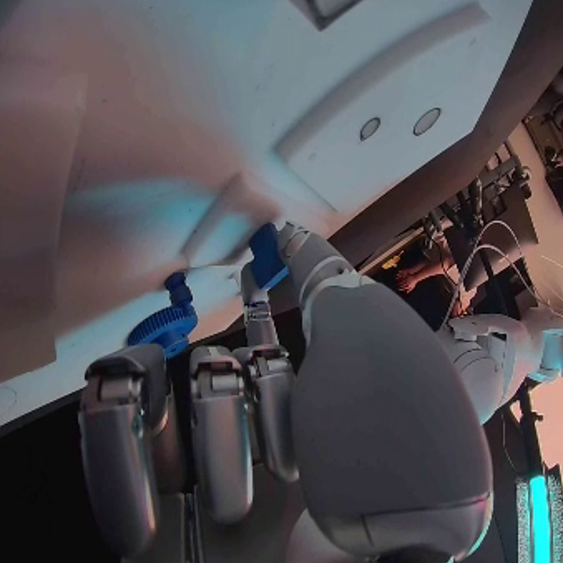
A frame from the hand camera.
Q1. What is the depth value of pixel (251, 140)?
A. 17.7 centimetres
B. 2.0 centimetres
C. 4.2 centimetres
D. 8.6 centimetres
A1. D.

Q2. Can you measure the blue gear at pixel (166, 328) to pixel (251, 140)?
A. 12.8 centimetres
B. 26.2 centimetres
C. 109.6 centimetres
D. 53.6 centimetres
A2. A.

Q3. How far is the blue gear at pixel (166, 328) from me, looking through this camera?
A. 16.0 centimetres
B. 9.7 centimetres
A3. A.

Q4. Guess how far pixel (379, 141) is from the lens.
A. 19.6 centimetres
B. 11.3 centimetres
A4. B.

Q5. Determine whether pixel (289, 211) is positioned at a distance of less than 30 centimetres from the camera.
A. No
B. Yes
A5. B.

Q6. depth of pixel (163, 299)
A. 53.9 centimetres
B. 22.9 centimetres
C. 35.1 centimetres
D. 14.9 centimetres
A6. D.

